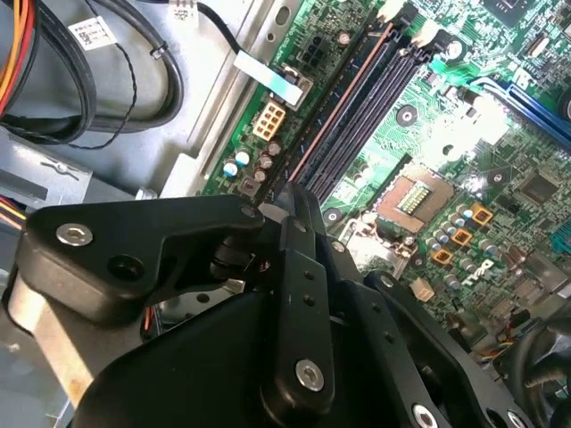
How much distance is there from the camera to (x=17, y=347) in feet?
0.236

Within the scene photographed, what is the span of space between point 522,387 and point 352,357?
0.193 meters

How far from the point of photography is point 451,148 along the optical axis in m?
0.208

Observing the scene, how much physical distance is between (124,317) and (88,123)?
0.151m

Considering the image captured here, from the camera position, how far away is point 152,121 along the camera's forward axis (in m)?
0.200

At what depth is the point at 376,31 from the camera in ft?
0.518

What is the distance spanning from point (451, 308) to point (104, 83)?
284mm

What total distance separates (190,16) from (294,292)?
0.144 meters

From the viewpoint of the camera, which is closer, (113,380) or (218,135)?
(113,380)

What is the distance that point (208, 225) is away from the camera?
95 millimetres

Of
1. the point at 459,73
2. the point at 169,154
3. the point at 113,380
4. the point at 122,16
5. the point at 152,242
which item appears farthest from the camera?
the point at 169,154

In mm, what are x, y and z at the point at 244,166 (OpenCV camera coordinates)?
(-23, -28, 207)

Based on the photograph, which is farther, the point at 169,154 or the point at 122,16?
the point at 169,154

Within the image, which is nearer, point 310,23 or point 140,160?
point 310,23

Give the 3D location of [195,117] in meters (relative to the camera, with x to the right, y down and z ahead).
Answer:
(-0.053, -0.057, 0.208)

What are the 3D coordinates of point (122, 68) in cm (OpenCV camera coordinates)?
(-9.0, -8.0, 19.3)

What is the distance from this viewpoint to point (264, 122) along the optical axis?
18.9cm

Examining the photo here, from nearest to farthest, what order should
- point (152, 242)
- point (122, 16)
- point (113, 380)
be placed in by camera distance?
point (113, 380) → point (152, 242) → point (122, 16)

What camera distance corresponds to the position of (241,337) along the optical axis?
0.240ft

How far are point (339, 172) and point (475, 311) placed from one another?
0.533 feet

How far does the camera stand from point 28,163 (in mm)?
159

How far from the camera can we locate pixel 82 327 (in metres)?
0.063

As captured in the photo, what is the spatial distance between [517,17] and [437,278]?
16.7cm
